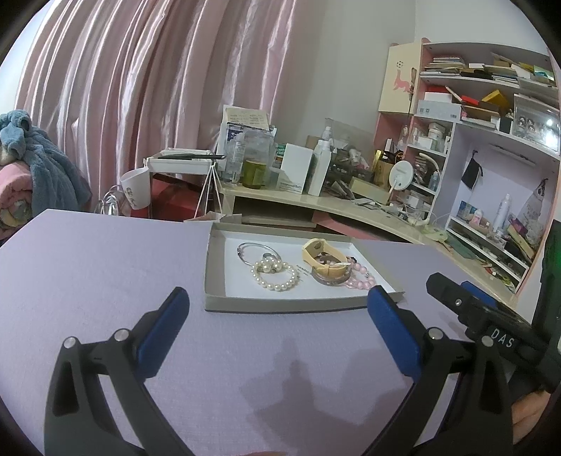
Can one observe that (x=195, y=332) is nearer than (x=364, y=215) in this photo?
Yes

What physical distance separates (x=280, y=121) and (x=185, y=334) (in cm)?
107.1

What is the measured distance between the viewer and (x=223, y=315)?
224 mm

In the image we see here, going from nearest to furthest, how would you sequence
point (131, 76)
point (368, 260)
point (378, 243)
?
point (368, 260) → point (378, 243) → point (131, 76)

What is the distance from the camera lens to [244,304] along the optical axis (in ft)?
0.743

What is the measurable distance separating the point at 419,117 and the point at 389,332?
126.4 centimetres

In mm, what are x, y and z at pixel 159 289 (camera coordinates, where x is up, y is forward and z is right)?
(-76, 229, -148)

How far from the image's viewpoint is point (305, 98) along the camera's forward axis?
1.004m

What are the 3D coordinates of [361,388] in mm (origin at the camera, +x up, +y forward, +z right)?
(-161, 162, 82)

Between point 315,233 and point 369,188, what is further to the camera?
point 369,188

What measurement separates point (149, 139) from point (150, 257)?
808 millimetres

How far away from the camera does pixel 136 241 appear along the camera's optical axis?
303 millimetres

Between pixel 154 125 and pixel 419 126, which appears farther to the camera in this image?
pixel 419 126

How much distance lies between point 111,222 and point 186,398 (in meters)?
0.360

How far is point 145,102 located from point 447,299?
1.103m

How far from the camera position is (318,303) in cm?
25.1

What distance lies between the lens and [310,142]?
1107 millimetres

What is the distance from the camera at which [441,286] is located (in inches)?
5.00

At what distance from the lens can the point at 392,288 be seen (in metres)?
0.322

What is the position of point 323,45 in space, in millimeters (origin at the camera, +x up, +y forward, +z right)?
(1022, 878, 242)

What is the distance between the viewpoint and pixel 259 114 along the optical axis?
0.827 metres

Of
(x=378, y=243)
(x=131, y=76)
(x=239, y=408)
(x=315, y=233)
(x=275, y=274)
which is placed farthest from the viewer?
(x=131, y=76)

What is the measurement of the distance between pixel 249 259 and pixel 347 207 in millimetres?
640
